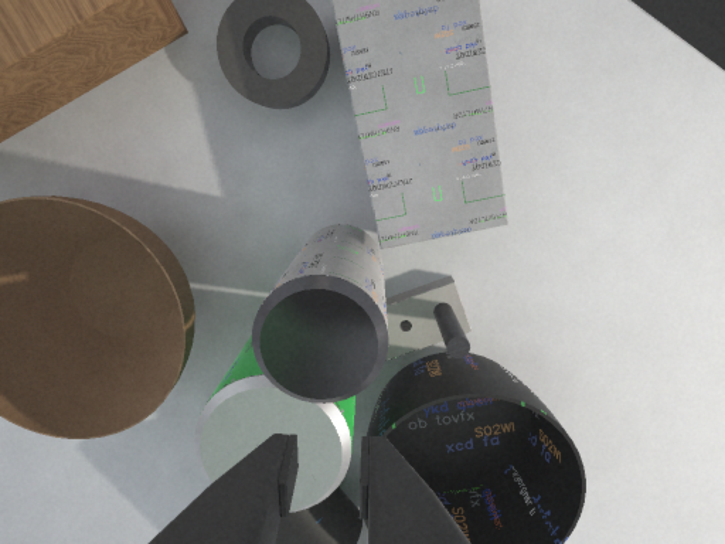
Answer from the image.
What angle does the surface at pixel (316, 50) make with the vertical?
about 90 degrees

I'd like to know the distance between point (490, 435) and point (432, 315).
about 105 mm

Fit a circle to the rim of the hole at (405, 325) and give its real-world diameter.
about 8 mm

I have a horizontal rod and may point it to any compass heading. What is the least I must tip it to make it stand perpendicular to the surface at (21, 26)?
about 90 degrees

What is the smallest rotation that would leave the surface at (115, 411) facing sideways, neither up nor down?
about 15 degrees

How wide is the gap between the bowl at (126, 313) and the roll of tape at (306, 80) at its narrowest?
about 90 mm

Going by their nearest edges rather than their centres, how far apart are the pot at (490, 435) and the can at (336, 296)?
about 50 mm

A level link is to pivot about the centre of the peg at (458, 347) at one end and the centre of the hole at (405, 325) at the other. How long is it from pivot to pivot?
about 25 mm

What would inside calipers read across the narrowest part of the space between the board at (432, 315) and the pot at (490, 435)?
about 10 mm

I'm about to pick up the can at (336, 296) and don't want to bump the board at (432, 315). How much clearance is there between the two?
about 6 mm

